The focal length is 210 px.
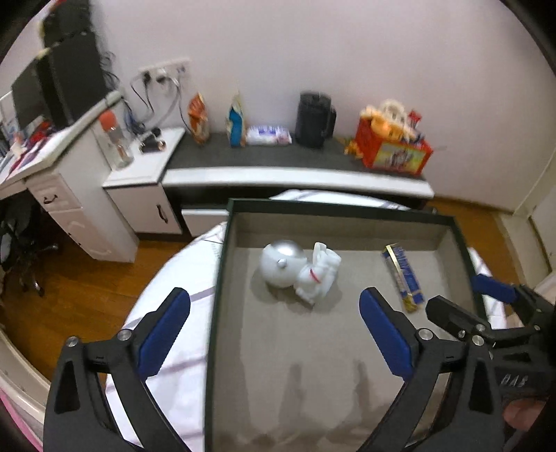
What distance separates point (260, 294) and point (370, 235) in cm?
14.1

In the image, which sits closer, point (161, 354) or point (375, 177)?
point (161, 354)

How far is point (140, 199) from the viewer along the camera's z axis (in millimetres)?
772

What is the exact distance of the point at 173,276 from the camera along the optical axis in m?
0.213

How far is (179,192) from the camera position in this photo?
780 mm

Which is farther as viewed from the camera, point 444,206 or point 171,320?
point 444,206

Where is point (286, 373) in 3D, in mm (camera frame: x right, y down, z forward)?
(12, 130, 160)

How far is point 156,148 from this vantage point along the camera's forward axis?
30.45 inches

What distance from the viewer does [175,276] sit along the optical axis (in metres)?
0.213

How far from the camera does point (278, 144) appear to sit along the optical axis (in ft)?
2.903

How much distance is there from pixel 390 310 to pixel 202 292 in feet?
0.581

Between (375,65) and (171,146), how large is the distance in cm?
96.7

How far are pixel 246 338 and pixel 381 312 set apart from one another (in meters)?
0.136

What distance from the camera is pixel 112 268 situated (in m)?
0.937

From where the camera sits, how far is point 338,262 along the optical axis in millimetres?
175

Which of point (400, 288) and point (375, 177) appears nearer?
point (400, 288)

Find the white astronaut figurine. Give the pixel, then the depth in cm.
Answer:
[299,269], 17.7 cm

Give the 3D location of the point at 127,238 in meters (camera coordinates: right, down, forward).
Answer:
(-0.748, 0.053, 0.920)
